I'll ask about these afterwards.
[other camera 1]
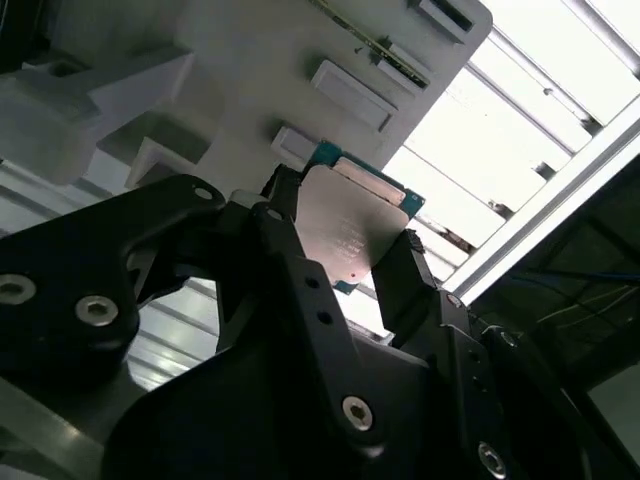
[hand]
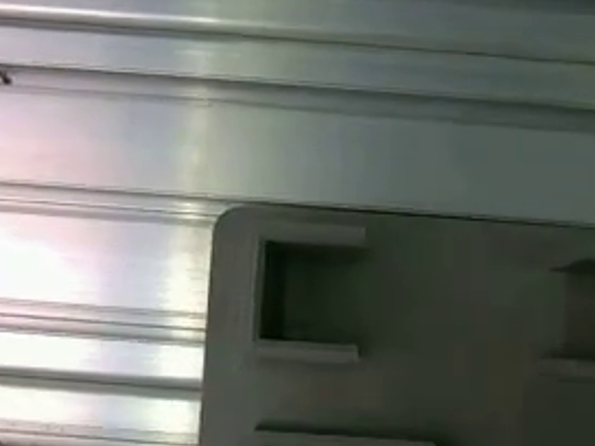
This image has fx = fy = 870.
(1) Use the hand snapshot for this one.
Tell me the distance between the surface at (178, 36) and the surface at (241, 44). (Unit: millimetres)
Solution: 21 millimetres
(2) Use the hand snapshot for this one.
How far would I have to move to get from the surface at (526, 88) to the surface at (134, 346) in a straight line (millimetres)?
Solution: 152 millimetres
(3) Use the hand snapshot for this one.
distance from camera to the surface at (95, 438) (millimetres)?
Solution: 276 millimetres
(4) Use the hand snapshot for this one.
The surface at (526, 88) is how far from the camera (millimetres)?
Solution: 286 millimetres
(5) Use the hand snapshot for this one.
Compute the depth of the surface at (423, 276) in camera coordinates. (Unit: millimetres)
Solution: 273 millimetres
